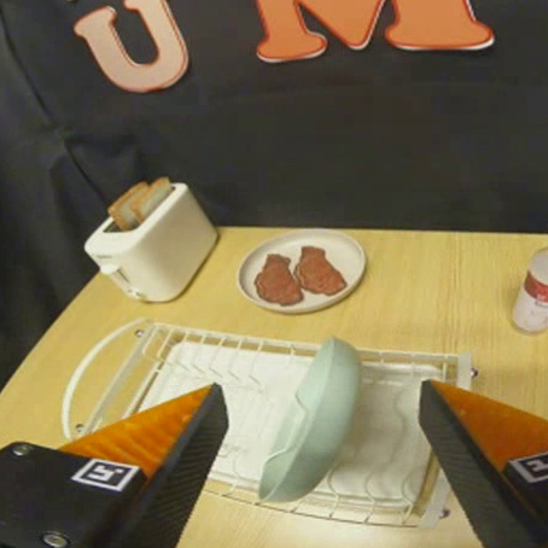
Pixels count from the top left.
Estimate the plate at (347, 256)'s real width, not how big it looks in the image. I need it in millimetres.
195mm

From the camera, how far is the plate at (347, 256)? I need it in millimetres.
585mm

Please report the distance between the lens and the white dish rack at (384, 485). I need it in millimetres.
325mm

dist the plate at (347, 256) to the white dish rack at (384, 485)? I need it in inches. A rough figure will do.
14in

